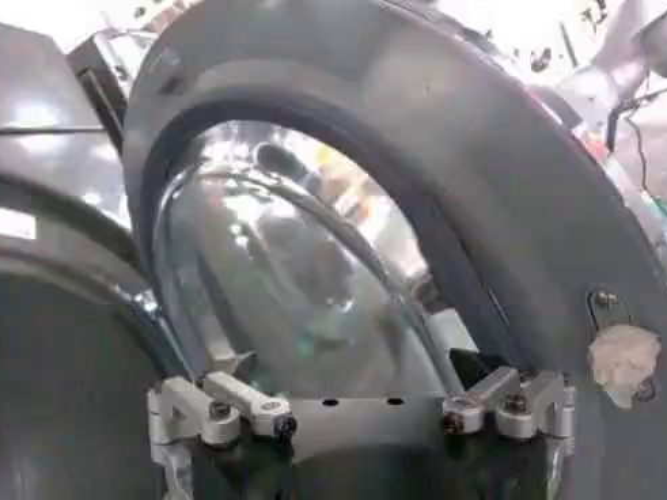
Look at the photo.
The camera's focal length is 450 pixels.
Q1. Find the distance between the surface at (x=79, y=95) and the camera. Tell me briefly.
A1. The camera is 551 millimeters from the surface at (x=79, y=95).

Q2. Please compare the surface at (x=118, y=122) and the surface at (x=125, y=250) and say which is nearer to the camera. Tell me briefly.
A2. The surface at (x=125, y=250), it seems.

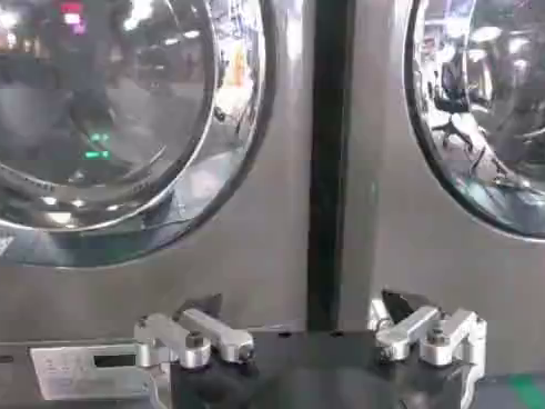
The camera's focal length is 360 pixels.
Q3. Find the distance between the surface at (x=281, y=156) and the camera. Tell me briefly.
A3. The camera is 559 millimeters from the surface at (x=281, y=156).

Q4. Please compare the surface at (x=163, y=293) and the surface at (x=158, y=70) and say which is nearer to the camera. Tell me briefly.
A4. The surface at (x=158, y=70), it seems.

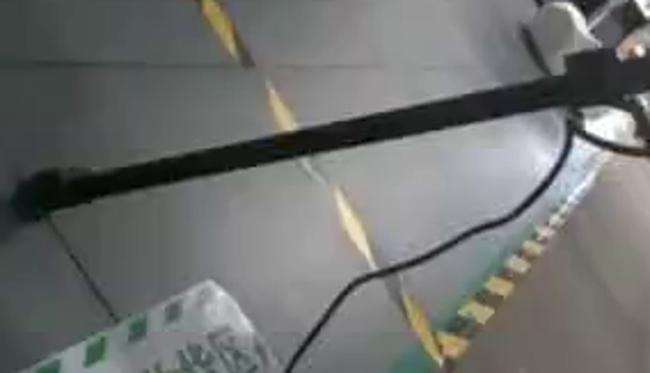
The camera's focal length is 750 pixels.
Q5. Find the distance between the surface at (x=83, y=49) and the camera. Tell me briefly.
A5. The camera is 767 millimeters from the surface at (x=83, y=49).

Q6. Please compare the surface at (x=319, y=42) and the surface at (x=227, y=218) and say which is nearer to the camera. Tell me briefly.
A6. The surface at (x=227, y=218), it seems.

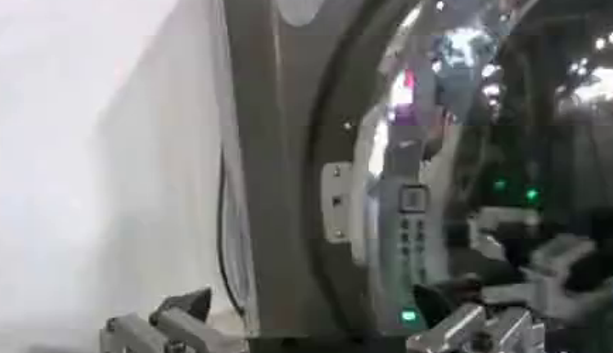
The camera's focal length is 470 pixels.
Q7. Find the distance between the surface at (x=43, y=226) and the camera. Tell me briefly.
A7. The camera is 1496 millimeters from the surface at (x=43, y=226).

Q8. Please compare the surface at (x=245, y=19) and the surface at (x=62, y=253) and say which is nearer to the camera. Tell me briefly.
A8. The surface at (x=245, y=19), it seems.

